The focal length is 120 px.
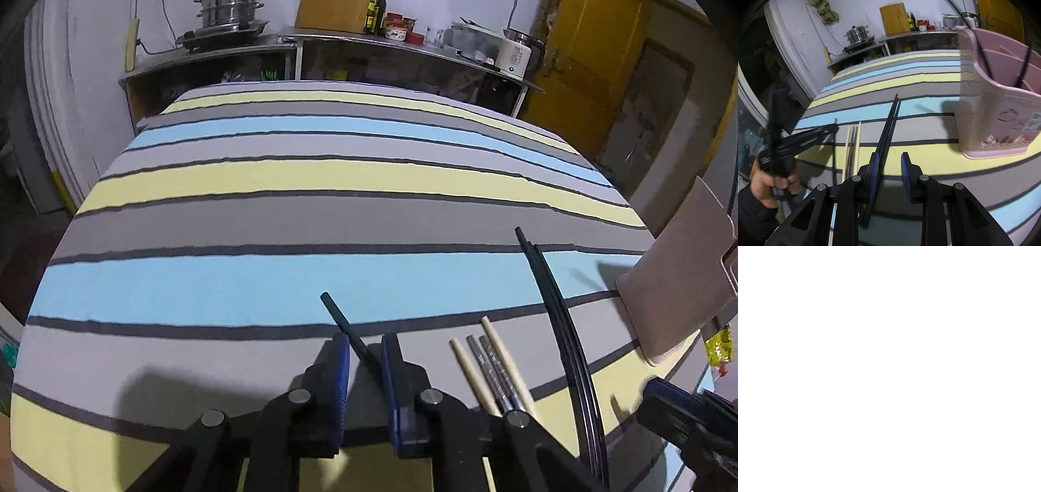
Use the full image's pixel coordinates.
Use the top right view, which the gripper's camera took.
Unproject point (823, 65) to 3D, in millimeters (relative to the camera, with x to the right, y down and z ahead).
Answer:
(-765, -720, 1073)

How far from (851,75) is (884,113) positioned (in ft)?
1.085

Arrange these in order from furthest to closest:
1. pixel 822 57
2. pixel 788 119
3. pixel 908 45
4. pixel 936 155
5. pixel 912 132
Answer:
pixel 788 119 > pixel 908 45 > pixel 822 57 > pixel 912 132 > pixel 936 155

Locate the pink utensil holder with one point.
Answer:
(990,121)

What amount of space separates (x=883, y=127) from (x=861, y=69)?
1.240 feet

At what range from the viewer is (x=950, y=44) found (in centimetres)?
102.1

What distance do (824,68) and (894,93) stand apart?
1.295 meters

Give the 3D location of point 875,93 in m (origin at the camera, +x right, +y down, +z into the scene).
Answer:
(-0.033, -0.082, 0.281)

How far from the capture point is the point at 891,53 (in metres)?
1.075

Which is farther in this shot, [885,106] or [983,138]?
[885,106]

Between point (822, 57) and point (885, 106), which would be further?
point (822, 57)

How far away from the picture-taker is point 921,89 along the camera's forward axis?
0.239 metres

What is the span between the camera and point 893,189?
131 mm

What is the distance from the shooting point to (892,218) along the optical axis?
0.107m

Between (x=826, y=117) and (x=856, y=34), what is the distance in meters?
1.221

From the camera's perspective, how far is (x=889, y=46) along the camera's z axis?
1.053m

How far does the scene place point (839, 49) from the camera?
1.284m

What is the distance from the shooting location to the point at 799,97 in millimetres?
1586
